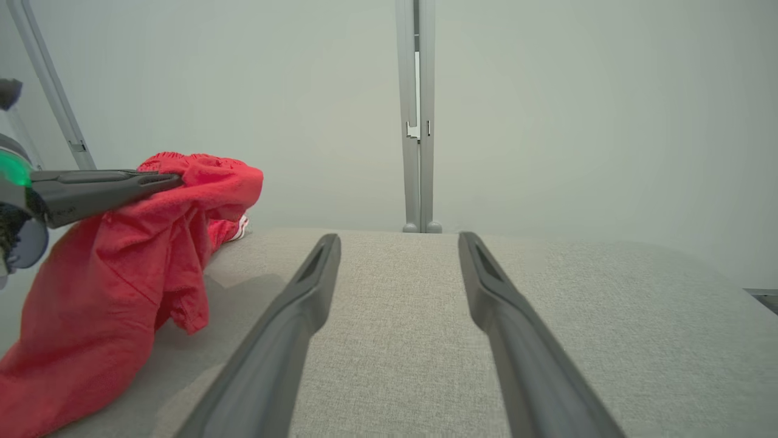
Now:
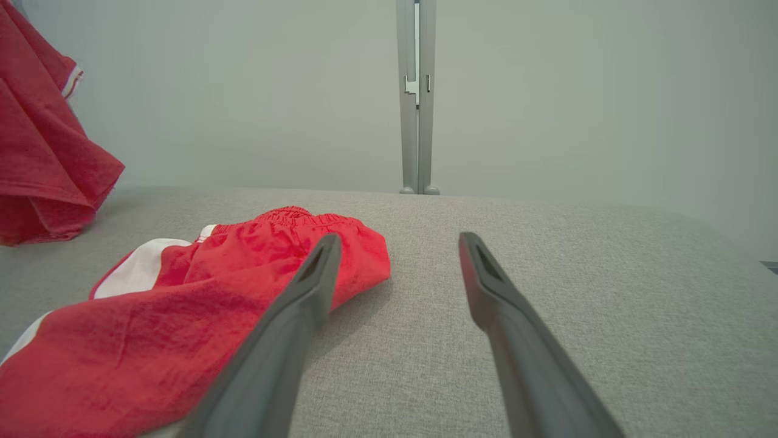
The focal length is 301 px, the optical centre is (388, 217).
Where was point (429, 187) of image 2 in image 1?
[431, 223]
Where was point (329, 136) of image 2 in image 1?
[336, 177]
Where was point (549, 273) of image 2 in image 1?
[551, 311]
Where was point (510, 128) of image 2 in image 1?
[506, 167]
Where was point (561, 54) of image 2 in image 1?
[550, 101]
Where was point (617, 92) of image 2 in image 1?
[604, 134]
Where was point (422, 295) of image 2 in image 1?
[433, 335]
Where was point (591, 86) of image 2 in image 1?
[580, 129]
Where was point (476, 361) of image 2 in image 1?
[487, 399]
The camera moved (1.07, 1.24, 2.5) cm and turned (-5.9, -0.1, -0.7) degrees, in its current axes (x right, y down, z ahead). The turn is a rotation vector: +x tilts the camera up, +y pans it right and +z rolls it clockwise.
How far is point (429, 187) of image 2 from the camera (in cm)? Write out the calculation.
Match in image 1: (431, 223)
Lens distortion: small
With the camera's turn undone = (431, 223) rotated by (5.9, 0.1, 0.7) degrees = (432, 192)
Disparity in y = 192 - 187 = 5 px, too small to triangulate
Depth by eye ≈ 70.3 cm
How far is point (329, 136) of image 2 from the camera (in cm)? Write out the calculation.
Match in image 1: (336, 177)
Lens distortion: small
With the camera's turn undone = (336, 177) rotated by (5.9, 0.1, 0.7) degrees = (336, 144)
Disparity in y = 144 - 136 = 8 px, too small to triangulate
Depth by eye ≈ 66.1 cm
